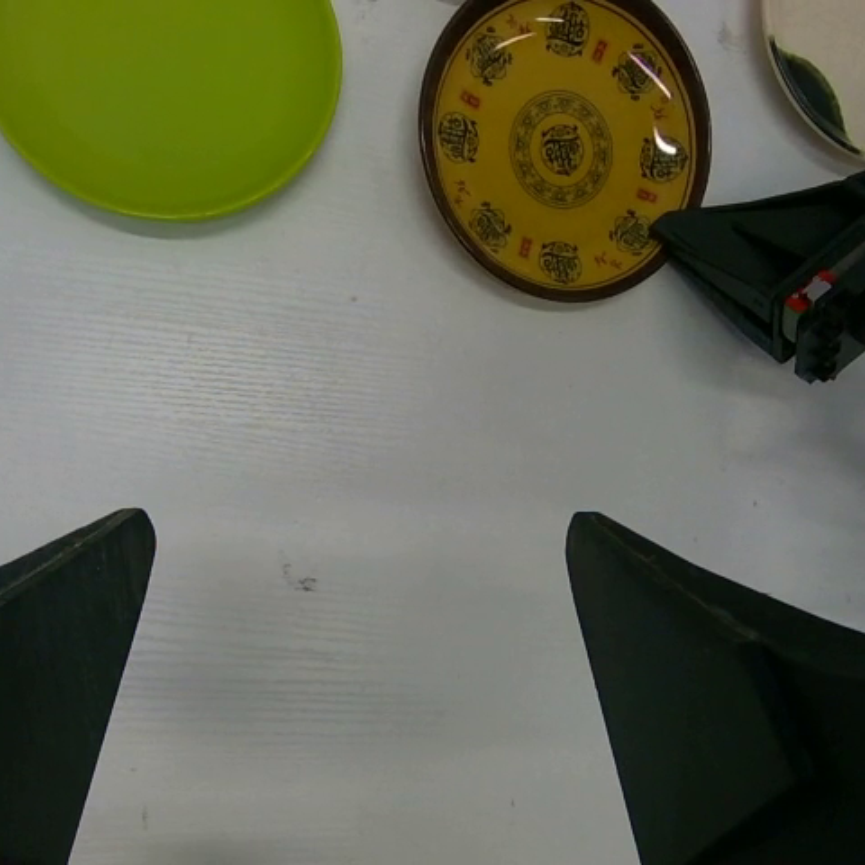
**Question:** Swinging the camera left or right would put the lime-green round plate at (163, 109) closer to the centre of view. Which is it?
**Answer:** Left

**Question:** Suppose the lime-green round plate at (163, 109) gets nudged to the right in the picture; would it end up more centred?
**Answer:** Yes

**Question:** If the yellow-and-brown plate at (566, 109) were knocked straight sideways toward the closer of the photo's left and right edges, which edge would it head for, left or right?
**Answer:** Right

